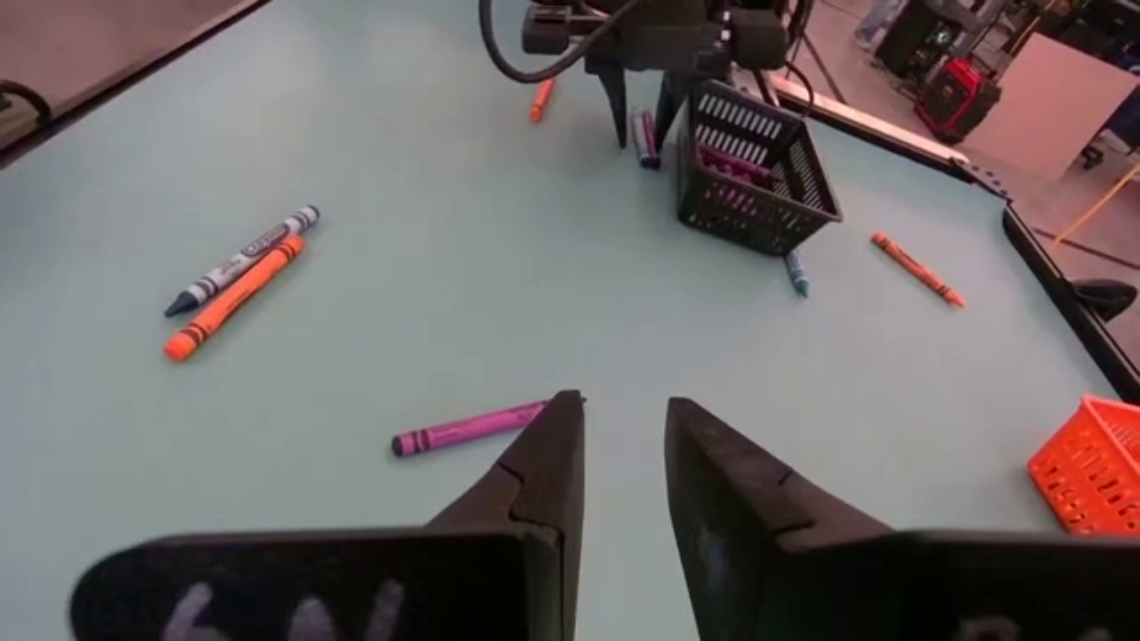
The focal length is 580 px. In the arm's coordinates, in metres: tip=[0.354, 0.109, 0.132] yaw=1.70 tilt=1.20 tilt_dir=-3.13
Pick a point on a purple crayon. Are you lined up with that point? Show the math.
Purple crayon: pixel (467, 428)
Where the gripper would land, going straight down: below the picture
Error right in the picture ≈ -0.025 m
Error up in the picture ≈ 0.081 m
Picture right, in the arm's axes = (cos(yaw), sin(yaw)) = (cos(1.70), sin(1.70)) = (-0.129, 0.992)
Picture up, in the arm's axes = (-sin(yaw), cos(yaw)) = (-0.992, -0.129)
Move = error right × picture right + error up × picture up = -0.025 × (-0.129, 0.992) + 0.081 × (-0.992, -0.129) = (-0.077, -0.035) m
Target = tip + move = (0.354, 0.109) + (-0.077, -0.035) = (0.277, 0.074) m
Length of the move = √((-0.077)² + (-0.035)²) = 0.085 m
Lined up (within 0.02 m)? 0.085 ≥ 0.02, so no
